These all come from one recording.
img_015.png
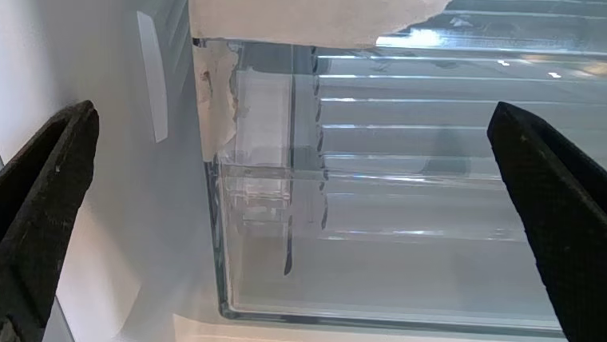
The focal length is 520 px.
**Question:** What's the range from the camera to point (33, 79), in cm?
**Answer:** 10.8 cm.

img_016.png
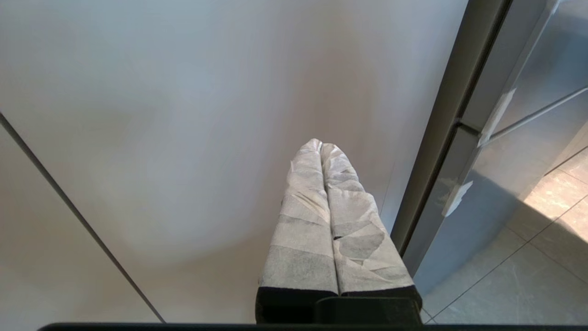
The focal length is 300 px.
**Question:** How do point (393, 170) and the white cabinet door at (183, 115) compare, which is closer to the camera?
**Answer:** The white cabinet door at (183, 115).

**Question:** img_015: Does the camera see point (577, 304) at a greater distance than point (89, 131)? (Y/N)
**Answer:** N.

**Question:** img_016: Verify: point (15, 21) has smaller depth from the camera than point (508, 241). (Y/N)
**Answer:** Y.

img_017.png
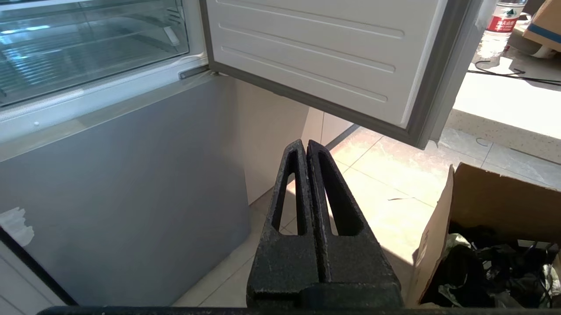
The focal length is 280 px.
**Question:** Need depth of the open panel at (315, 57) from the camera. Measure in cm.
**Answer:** 53.4 cm.

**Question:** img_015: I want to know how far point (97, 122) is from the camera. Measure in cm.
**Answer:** 12.3 cm.

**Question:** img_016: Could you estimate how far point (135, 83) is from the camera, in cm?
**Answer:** 24.1 cm.

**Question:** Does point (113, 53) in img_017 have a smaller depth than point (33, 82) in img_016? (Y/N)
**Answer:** N.

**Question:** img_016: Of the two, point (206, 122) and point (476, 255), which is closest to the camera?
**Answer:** Point (206, 122).

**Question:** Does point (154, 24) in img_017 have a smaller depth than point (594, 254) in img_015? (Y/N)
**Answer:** N.

